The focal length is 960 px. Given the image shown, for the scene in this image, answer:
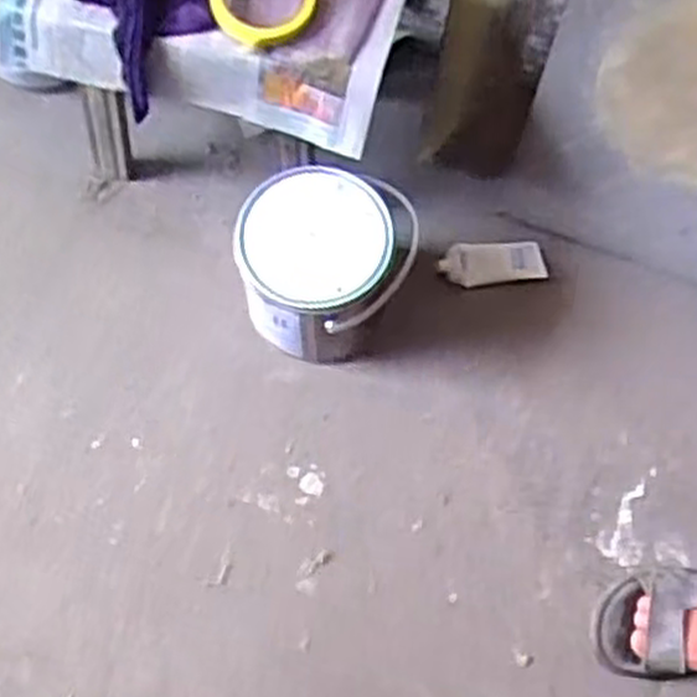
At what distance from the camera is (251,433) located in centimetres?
103.9

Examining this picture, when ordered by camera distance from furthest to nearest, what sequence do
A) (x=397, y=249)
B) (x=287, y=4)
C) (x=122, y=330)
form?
(x=122, y=330), (x=397, y=249), (x=287, y=4)

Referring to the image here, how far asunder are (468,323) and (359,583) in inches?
12.77

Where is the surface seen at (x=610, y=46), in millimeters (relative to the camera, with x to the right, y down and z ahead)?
(251, -289, 930)

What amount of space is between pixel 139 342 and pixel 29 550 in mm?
256

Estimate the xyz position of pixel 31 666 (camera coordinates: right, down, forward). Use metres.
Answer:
(-0.317, 0.319, 0.950)

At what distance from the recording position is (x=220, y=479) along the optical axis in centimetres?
102.6

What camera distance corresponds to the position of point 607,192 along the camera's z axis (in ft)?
3.46

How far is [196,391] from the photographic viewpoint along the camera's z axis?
3.528 ft

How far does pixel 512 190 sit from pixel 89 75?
464 millimetres

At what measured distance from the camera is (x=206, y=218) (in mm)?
1111

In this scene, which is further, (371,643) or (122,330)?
(122,330)

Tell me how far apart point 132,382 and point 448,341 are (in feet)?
1.20

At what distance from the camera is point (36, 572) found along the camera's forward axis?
100.7cm

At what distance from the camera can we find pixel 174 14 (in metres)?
0.90

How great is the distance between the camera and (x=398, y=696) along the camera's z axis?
3.138 ft

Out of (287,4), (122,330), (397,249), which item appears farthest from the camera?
(122,330)

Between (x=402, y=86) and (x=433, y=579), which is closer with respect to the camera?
(x=433, y=579)

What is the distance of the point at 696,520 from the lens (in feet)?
3.33

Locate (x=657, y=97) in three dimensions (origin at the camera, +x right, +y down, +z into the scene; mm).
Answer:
(306, -248, 957)

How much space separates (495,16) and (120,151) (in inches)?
17.32

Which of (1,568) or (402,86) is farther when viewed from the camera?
(402,86)

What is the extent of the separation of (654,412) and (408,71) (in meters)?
0.50
